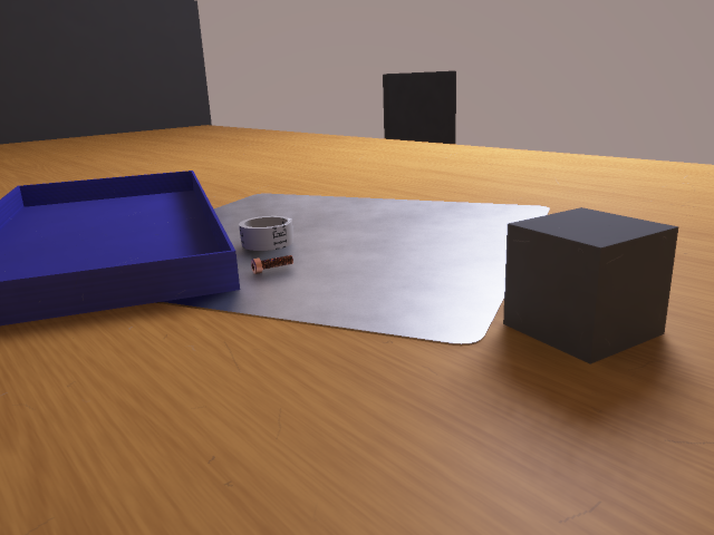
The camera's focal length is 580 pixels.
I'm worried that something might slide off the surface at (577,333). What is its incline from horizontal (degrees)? 90
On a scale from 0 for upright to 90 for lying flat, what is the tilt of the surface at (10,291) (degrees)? 0
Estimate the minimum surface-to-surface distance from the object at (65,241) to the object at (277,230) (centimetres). 1.4
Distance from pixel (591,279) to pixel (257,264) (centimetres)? 19.5
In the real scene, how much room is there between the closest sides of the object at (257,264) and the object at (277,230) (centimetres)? 3.9
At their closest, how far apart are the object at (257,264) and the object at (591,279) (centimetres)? 14.2
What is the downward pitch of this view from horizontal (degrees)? 18
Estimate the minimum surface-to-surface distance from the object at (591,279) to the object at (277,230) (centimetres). 18.3
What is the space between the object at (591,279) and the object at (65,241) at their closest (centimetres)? 14.6
